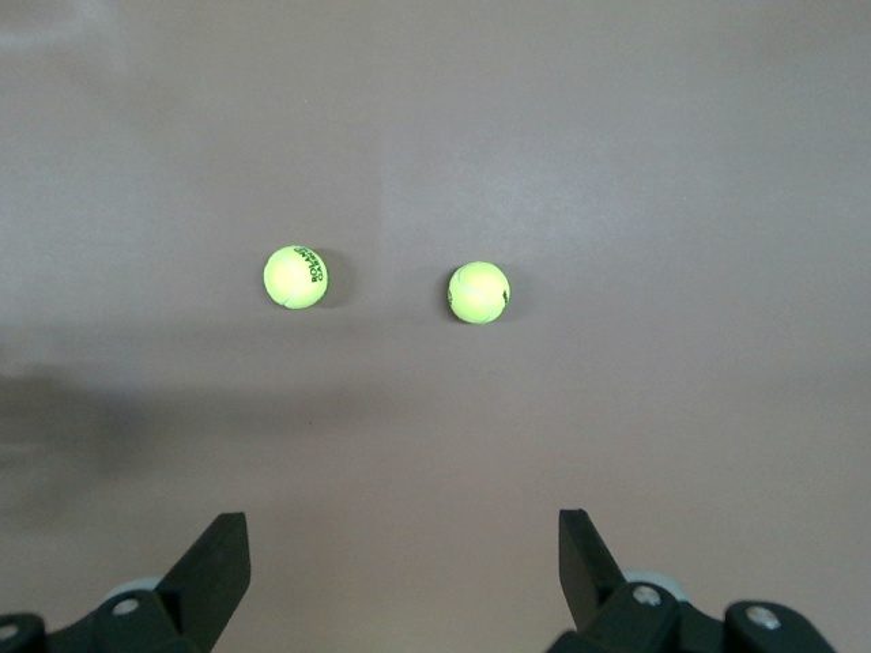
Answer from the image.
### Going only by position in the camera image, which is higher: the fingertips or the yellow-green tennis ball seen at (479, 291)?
The yellow-green tennis ball seen at (479, 291).

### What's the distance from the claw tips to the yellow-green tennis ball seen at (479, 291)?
41.3 cm.

